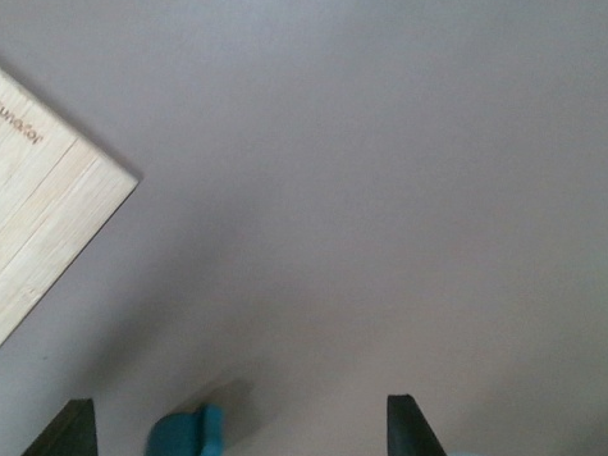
Question: please estimate depth for the surface at (557,64)
Answer: It's 48.3 centimeters away.

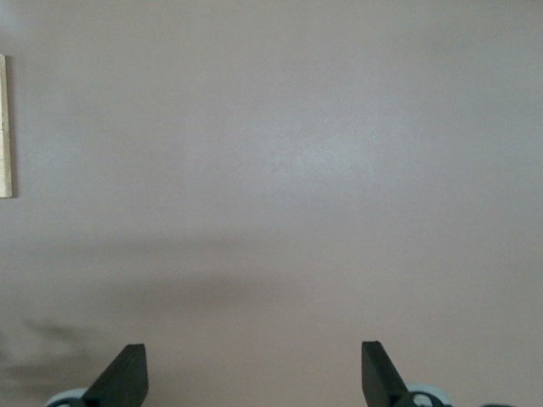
Question: please estimate depth for the surface at (468,25)
Answer: It's 63.2 centimeters away.

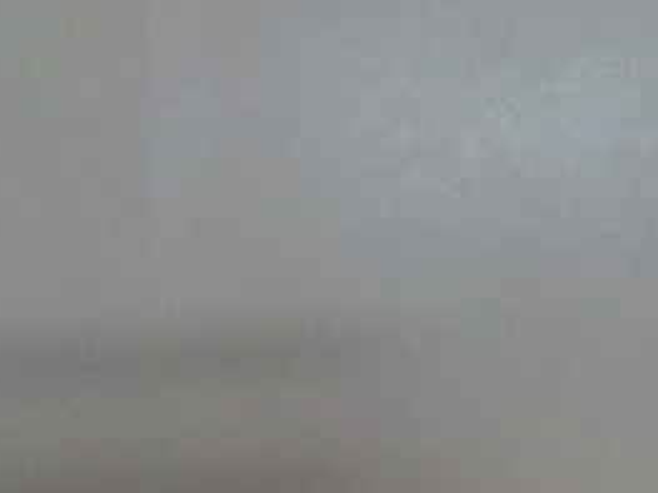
Question: please estimate depth for the surface at (81,173)
Answer: It's 62.6 centimeters away.

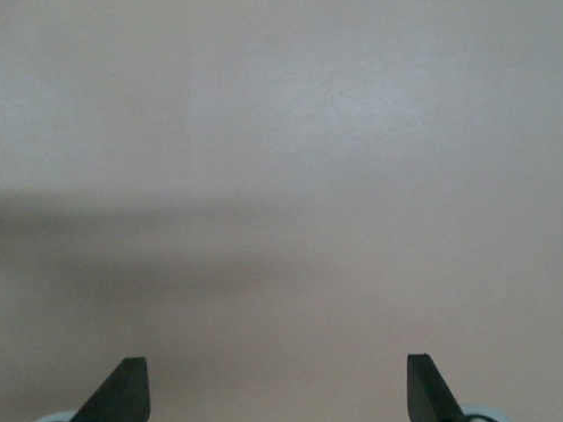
Question: please estimate depth for the surface at (422,60)
Answer: It's 60.5 centimeters away.

